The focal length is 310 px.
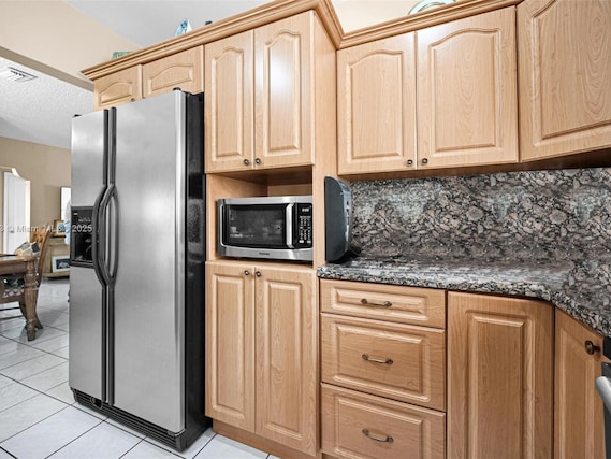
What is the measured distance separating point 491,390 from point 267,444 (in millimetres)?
1060

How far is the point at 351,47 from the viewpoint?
1.68 meters

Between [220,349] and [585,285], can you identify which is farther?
[220,349]

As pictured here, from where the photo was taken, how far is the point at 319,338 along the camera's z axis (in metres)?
1.40

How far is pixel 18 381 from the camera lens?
2111mm

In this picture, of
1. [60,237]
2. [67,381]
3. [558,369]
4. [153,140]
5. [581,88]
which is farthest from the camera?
[60,237]

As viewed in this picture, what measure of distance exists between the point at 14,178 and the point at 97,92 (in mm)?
5597

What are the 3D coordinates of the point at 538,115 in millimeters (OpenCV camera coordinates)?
(1000, -490, 1339)

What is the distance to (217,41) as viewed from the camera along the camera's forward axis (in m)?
1.59

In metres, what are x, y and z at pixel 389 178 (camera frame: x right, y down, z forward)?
(0.50, -0.30, 1.85)

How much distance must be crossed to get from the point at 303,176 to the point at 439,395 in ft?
4.22

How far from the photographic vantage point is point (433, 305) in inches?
47.1

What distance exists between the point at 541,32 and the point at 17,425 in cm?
324

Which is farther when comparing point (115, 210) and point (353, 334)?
point (115, 210)

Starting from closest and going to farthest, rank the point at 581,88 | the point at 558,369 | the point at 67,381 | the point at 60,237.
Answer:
the point at 558,369
the point at 581,88
the point at 67,381
the point at 60,237

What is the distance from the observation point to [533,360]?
3.45 feet

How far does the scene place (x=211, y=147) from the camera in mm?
1586

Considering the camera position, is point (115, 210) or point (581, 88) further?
point (115, 210)

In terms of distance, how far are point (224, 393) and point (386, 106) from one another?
5.59 ft

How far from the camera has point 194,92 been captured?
1.63m

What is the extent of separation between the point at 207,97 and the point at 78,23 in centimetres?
145

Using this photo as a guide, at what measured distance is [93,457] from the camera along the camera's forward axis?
4.72 feet

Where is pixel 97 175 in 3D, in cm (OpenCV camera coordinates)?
(-115, -30, 165)
